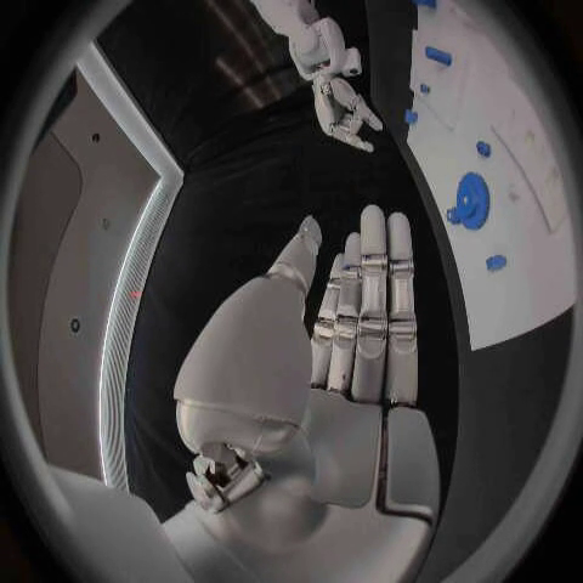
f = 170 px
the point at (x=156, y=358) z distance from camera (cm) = 79
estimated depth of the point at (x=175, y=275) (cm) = 92
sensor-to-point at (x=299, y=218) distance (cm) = 76
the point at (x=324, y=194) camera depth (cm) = 76
